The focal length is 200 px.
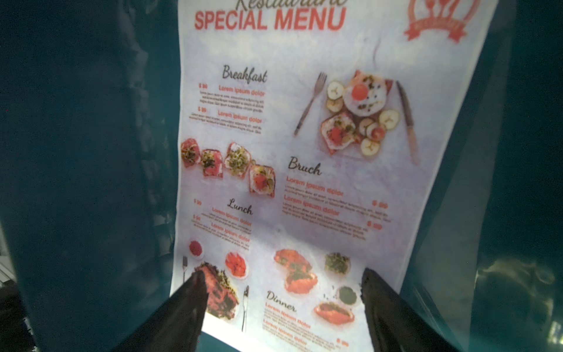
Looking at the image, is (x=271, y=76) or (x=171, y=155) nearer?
(x=271, y=76)

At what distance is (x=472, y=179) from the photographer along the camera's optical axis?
0.257ft

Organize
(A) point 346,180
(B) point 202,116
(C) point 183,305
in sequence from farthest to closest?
(B) point 202,116 → (A) point 346,180 → (C) point 183,305

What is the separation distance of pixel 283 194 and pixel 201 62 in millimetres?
83

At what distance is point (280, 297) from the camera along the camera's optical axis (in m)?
0.12

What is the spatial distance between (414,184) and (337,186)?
3.2 cm

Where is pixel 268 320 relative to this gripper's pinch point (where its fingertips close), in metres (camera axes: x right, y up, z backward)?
(-0.010, -0.040, -0.033)

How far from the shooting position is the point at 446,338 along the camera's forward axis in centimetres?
9.3

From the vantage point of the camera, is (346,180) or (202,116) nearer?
(346,180)

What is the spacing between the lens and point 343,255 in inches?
4.02

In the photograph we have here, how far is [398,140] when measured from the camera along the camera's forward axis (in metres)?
0.08

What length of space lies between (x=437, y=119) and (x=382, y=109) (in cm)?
2.0

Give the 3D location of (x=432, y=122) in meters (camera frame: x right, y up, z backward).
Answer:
(0.060, 0.018, -0.079)

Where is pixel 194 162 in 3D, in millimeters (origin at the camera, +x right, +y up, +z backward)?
(-57, 5, -126)

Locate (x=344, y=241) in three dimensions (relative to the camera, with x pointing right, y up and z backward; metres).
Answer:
(0.032, -0.033, -0.100)

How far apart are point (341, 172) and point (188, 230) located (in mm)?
112

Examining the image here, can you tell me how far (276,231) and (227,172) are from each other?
0.145ft

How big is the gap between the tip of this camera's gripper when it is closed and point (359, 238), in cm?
4.2

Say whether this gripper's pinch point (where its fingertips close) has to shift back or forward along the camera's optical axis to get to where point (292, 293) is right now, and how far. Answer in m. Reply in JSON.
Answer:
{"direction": "forward", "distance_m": 0.022}

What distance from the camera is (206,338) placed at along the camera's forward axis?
152 millimetres

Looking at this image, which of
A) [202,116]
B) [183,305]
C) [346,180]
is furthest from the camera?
[202,116]

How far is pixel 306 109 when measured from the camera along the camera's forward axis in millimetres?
95

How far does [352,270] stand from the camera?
0.334 ft

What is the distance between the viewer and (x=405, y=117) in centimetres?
8.2

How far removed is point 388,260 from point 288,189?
0.191 feet

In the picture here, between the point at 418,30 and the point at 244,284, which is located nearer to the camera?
the point at 418,30

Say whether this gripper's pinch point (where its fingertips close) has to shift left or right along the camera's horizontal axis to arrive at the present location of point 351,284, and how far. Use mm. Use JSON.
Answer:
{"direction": "right", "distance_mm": 35}
